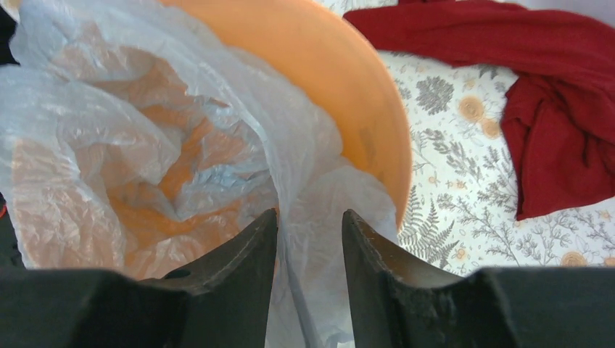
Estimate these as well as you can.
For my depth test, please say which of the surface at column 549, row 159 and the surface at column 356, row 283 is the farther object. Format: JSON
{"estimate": "surface at column 549, row 159"}

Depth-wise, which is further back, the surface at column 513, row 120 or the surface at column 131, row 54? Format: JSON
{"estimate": "surface at column 513, row 120"}

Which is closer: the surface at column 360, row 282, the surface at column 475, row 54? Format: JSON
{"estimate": "surface at column 360, row 282"}

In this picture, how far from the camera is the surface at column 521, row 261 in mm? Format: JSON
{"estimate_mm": 429}

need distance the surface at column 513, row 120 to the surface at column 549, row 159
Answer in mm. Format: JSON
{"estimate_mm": 73}

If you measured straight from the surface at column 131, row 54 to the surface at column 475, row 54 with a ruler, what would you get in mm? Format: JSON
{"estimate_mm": 432}

